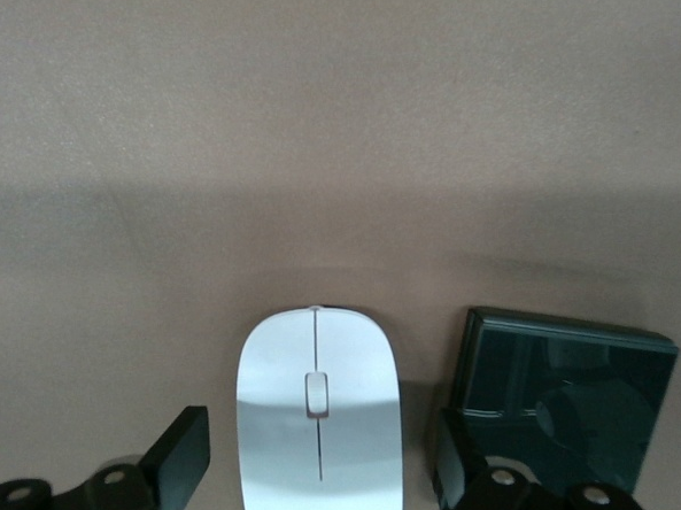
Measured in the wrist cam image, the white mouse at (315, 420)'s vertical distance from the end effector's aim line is 0.015 meters up.
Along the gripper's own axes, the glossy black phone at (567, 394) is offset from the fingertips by 0.089 meters right, 0.018 meters up and 0.003 meters back.
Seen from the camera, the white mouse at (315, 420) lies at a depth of 0.145 meters.
